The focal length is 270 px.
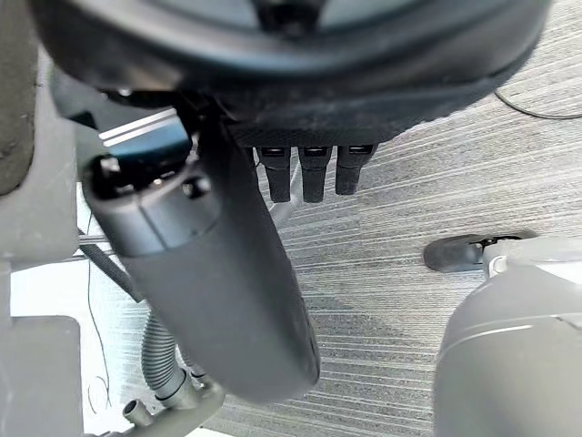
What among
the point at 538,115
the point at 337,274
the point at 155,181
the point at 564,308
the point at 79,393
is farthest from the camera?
the point at 337,274

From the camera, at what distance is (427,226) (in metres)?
0.569

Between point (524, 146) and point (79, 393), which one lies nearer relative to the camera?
point (79, 393)

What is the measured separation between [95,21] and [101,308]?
1340 mm

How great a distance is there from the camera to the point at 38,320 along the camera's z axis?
0.156 meters

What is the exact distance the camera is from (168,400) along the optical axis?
376 millimetres

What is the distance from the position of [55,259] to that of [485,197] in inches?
24.58

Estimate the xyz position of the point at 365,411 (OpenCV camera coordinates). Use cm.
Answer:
(16.4, 43.1, 62.7)

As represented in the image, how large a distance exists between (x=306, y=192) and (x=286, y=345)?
4.11 inches

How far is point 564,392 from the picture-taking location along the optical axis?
0.094 m

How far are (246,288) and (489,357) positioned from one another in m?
0.120

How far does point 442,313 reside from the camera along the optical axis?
0.555 meters

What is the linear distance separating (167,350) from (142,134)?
386 millimetres

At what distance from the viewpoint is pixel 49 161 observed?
0.554 feet

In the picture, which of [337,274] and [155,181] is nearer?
[155,181]

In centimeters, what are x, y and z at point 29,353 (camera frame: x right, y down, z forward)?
(-14.5, 7.2, 14.9)

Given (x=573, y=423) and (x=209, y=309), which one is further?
(x=573, y=423)

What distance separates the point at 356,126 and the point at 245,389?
77 millimetres

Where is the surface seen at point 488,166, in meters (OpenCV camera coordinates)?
(0.371, -0.107, 0.519)

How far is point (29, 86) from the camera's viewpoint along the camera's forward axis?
16.4 centimetres

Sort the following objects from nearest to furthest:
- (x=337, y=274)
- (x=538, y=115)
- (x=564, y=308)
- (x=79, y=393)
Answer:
1. (x=564, y=308)
2. (x=79, y=393)
3. (x=538, y=115)
4. (x=337, y=274)

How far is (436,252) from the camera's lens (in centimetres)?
54.6

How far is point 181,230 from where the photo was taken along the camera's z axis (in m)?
0.050
